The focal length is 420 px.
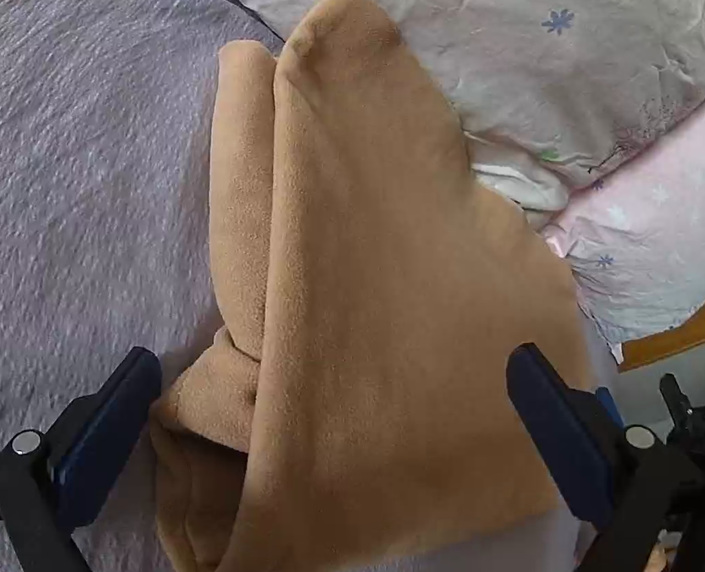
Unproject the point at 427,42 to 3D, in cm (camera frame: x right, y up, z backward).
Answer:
(4.0, 12.3, -19.0)

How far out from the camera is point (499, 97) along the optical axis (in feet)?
0.74

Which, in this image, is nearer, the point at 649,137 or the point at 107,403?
the point at 107,403

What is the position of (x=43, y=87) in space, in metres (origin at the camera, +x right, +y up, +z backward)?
(-0.096, 0.058, -0.096)

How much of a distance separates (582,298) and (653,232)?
0.18 m

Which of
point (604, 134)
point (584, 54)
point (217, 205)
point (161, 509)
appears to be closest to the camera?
point (161, 509)

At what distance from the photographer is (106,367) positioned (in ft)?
0.32

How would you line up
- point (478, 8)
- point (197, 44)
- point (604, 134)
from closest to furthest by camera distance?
point (197, 44) < point (478, 8) < point (604, 134)

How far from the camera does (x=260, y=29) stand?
0.597 ft

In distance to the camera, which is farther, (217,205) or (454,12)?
(454,12)

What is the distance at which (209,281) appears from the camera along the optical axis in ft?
0.43

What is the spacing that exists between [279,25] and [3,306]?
0.584 ft

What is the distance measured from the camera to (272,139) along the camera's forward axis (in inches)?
5.37

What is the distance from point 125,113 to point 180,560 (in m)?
0.14

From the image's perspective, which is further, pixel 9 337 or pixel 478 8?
pixel 478 8

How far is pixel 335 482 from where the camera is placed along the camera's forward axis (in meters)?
0.12

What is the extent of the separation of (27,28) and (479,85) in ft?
0.73

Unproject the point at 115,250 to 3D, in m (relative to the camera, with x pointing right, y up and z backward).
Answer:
(-0.067, 0.008, -0.107)

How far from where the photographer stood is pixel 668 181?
36.1 centimetres

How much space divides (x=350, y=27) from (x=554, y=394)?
16.4cm

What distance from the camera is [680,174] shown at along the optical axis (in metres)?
0.35

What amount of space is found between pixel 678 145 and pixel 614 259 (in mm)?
154

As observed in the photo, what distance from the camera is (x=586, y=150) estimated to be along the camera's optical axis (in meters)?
0.29
